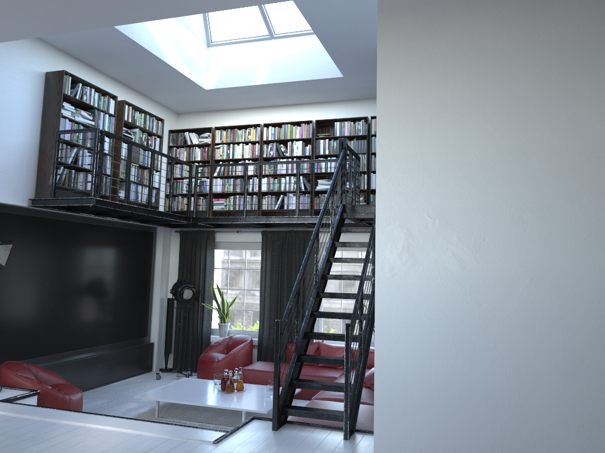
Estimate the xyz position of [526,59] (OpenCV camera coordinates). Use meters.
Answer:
(1.43, -0.93, 3.34)

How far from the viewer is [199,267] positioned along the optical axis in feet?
29.2

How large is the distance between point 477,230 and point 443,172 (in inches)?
17.1

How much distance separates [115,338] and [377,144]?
19.9ft

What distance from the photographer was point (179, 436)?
3766 mm

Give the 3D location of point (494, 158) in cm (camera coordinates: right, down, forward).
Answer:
(122, -30, 332)

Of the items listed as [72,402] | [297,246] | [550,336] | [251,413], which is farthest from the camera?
[297,246]

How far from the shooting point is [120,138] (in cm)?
653

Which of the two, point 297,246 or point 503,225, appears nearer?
point 503,225

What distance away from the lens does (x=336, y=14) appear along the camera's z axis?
225 inches

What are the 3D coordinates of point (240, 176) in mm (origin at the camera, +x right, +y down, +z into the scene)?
(-1035, -485, 8778)

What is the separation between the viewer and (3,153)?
6004 mm

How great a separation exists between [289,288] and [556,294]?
5.60 m

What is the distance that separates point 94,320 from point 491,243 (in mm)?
6157

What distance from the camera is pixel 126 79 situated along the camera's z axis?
7883mm

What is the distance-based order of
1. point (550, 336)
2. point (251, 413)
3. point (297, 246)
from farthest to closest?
point (297, 246) → point (251, 413) → point (550, 336)

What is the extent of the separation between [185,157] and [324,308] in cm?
352

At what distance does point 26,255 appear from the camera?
6.42 m

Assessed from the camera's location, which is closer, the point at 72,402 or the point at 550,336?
the point at 550,336

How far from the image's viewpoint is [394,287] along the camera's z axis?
3.42 meters

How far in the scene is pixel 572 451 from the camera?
2989 millimetres

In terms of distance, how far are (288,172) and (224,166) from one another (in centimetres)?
105

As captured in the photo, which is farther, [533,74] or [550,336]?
[533,74]
